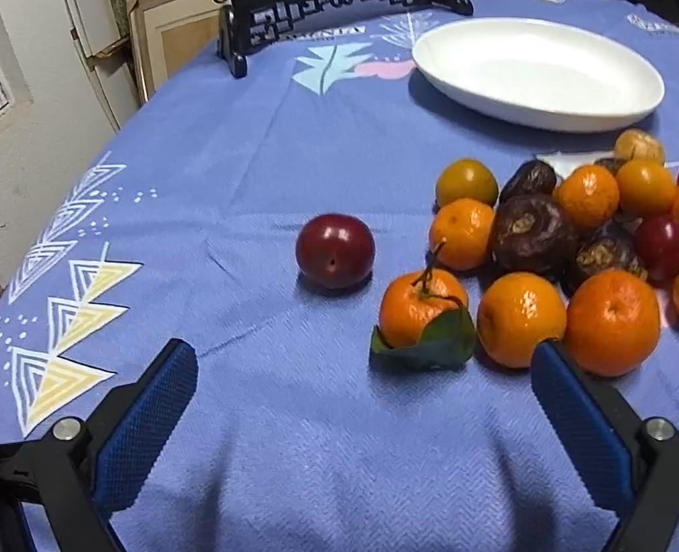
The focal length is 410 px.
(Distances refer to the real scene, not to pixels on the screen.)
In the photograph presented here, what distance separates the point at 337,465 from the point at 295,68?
44.0 cm

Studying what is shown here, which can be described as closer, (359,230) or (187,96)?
(359,230)

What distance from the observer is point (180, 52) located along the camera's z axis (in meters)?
1.253

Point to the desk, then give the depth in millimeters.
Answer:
[303, 164], 306 millimeters

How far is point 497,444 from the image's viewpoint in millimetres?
147

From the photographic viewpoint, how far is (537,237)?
16.8 cm

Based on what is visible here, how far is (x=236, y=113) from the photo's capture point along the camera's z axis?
39.3 centimetres

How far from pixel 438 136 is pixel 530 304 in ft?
0.636

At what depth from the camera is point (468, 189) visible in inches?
8.68

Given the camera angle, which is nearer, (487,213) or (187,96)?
(487,213)

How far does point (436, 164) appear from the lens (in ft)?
0.922

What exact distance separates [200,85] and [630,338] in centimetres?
53.5

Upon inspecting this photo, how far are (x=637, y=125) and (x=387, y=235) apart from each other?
0.877ft

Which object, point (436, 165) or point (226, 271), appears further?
point (436, 165)

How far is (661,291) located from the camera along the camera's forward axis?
17.5 cm

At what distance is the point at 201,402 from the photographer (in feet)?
0.599

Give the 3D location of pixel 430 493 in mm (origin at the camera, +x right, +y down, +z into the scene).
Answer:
(33, 84, 138)

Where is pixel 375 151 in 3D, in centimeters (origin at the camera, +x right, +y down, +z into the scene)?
(2.7, -9.5, 30.3)
